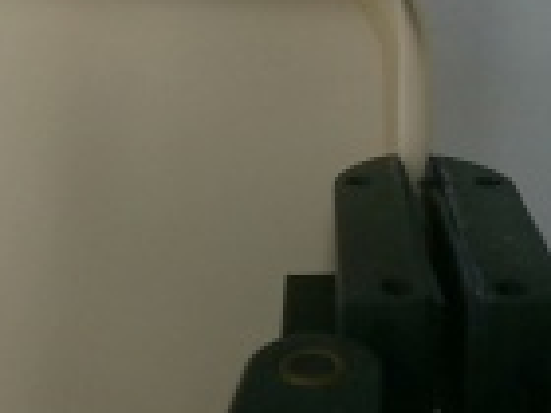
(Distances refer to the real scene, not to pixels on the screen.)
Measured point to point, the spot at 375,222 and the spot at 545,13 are 70 mm apart.
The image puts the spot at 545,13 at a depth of 141 mm.
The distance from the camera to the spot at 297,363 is 72 mm.
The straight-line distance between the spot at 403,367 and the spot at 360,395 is 11 mm.
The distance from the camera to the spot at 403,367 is 77 mm.
